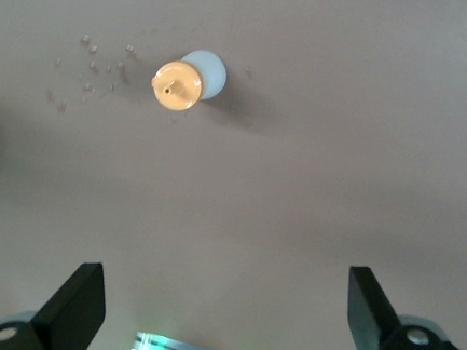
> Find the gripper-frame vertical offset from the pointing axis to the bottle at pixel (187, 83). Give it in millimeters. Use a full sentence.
The gripper's vertical error to the bottle at pixel (187, 83), expressed in its own frame, is 68 millimeters up.
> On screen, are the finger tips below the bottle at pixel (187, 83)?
Yes.
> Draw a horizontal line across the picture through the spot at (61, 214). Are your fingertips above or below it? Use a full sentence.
In the picture, the fingertips are below the spot at (61, 214).
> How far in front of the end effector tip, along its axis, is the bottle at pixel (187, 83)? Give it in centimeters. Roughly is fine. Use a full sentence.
Measured along the approach axis, the fingertips are short of the bottle at pixel (187, 83) by 30 centimeters.
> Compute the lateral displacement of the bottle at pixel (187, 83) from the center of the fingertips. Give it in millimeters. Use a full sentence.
Compared with the fingertips, the bottle at pixel (187, 83) sits off to the side by 62 millimeters to the left.
